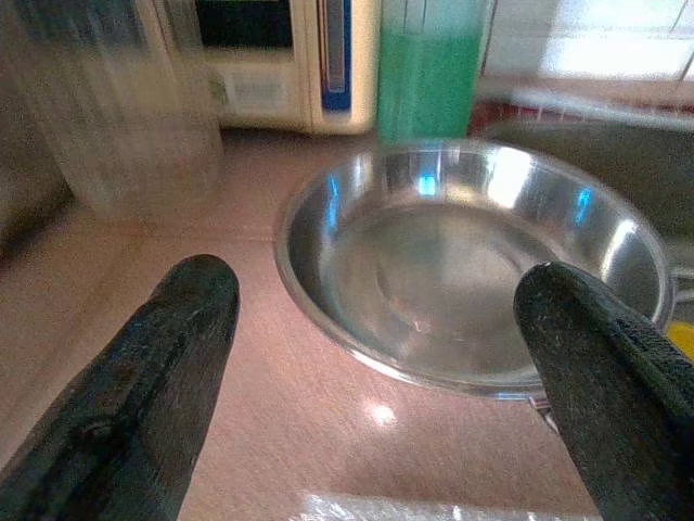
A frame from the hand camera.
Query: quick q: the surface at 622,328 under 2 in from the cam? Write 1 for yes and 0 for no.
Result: 0
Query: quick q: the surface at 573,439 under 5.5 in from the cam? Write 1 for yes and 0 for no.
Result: 1
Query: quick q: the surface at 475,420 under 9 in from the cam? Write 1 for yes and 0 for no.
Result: 1
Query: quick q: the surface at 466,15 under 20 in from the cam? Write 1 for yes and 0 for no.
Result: 1
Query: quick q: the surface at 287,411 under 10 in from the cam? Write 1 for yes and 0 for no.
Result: 1
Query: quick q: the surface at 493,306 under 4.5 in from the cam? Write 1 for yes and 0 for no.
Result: 0
